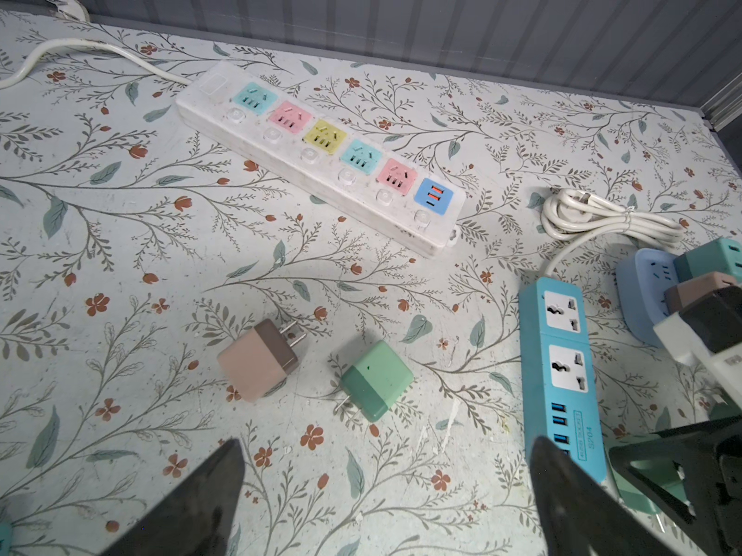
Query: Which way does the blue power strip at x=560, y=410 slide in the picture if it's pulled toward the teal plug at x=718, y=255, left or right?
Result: Right.
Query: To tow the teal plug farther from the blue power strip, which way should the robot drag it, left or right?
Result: Right.
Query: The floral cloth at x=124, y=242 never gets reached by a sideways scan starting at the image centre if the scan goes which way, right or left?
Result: Right.
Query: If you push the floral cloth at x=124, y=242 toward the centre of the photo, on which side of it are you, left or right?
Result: Left.
